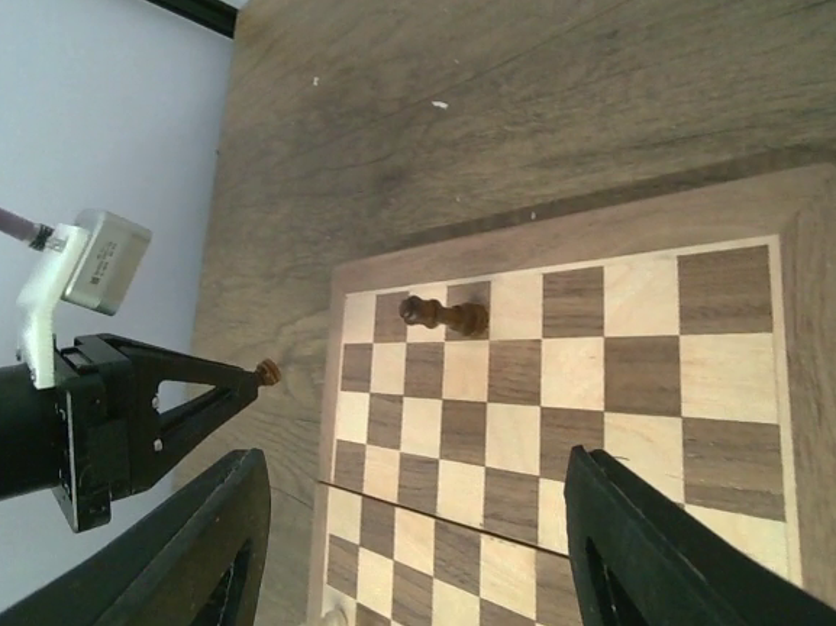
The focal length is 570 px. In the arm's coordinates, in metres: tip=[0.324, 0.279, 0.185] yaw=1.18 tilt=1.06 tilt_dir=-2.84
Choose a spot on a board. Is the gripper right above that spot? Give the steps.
Board: pixel (646, 339)
Spot straight below the gripper: (744, 469)
Gap right in the image ≈ -0.027 m
Gap up in the image ≈ 0.047 m
Image right, in the arm's axes = (cos(yaw), sin(yaw)) = (cos(1.18), sin(1.18)) = (0.381, 0.925)
Image up, in the arm's axes = (-sin(yaw), cos(yaw)) = (-0.925, 0.381)
Move = gap right × image right + gap up × image up = -0.027 × (0.381, 0.925) + 0.047 × (-0.925, 0.381) = (-0.054, -0.007) m
New position = tip + move = (0.324, 0.279) + (-0.054, -0.007) = (0.270, 0.272) m
Length of the move = √((-0.054)² + (-0.007)²) = 0.054 m
Lined up (within 0.02 m)? 0.054 ≥ 0.02, so no
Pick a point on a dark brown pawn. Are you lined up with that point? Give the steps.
Dark brown pawn: pixel (465, 318)
Spot straight below the gripper: (744, 469)
Gap right in the image ≈ -0.110 m
Gap up in the image ≈ 0.068 m
Image right, in the arm's axes = (cos(yaw), sin(yaw)) = (cos(1.18), sin(1.18)) = (0.381, 0.925)
Image up, in the arm's axes = (-sin(yaw), cos(yaw)) = (-0.925, 0.381)
Move = gap right × image right + gap up × image up = -0.110 × (0.381, 0.925) + 0.068 × (-0.925, 0.381) = (-0.105, -0.076) m
New position = tip + move = (0.324, 0.279) + (-0.105, -0.076) = (0.219, 0.203) m
Length of the move = √((-0.105)² + (-0.076)²) = 0.130 m
Lined up (within 0.02 m)? 0.130 ≥ 0.02, so no
